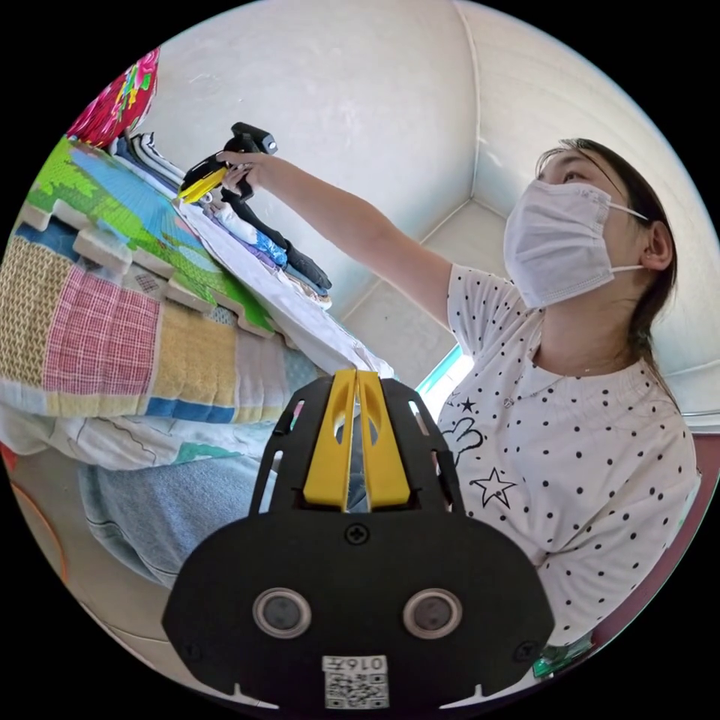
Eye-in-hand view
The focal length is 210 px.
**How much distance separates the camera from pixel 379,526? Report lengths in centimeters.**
About 4.7 cm.

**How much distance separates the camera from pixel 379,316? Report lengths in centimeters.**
About 220.1 cm.

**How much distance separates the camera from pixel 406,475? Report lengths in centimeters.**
About 6.7 cm.

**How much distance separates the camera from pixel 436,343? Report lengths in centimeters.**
About 199.5 cm.

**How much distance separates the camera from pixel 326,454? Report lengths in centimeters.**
About 7.3 cm.

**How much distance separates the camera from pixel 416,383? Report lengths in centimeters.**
About 199.6 cm.

